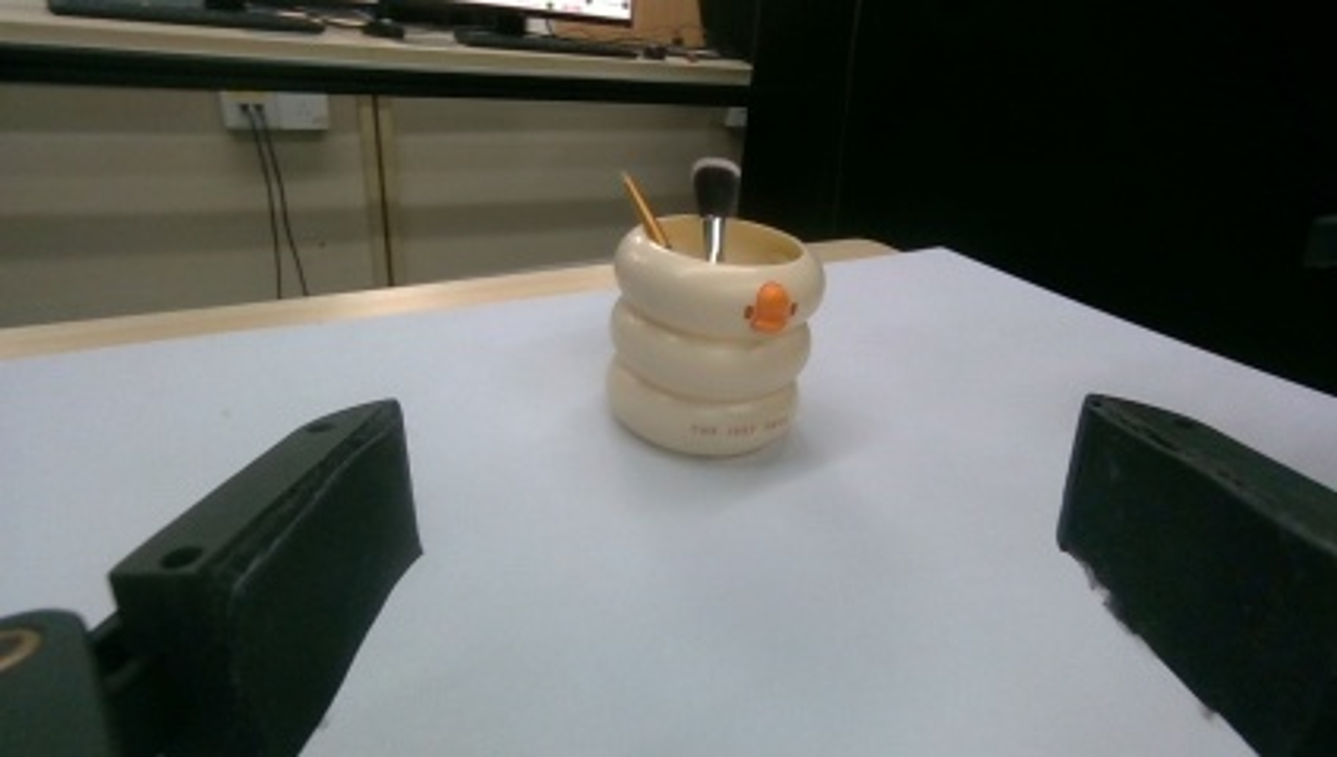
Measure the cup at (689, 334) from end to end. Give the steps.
True size ~ 9.4 cm
Endpoints: (613, 328), (807, 344)
Apparent size = sqrt((807 - 613)**2 + (344 - 328)**2) = 195 px
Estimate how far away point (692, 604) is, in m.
0.253
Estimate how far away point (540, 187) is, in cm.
164.4
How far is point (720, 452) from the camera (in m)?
0.328
